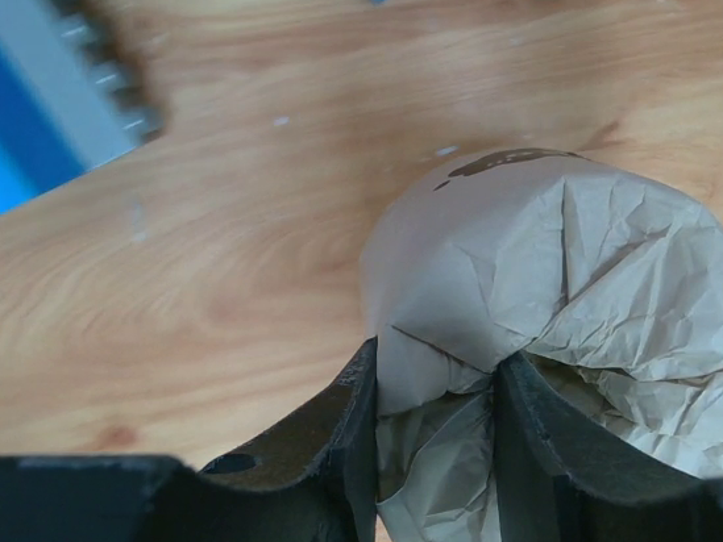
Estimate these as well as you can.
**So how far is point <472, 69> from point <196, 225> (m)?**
Around 0.133 m

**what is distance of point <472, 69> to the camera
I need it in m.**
Around 0.239 m

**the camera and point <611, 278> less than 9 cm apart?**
No

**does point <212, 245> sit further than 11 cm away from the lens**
Yes

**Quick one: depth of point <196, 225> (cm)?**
Around 25.0 cm

